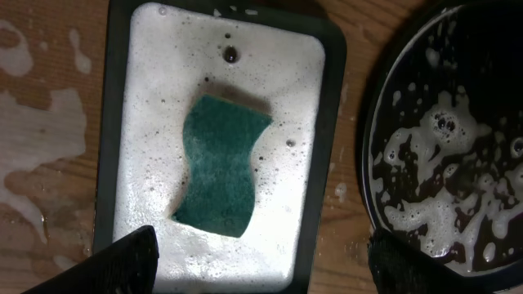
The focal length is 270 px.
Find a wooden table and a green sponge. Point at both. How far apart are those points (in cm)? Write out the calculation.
Wooden table: pixel (41, 139), depth ≈ 22.3 cm
Green sponge: pixel (223, 163), depth ≈ 22.8 cm
Offset in the image plane ≈ 15.6 cm
Depth offset = 22.8 − 22.3 = 0.5 cm
Total distance = √(offset in the image plane² + depth offset²) = √(15.6² + 0.5²) = 15.6 cm
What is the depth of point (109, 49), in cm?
21.9
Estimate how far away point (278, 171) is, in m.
0.262
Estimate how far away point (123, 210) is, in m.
0.238
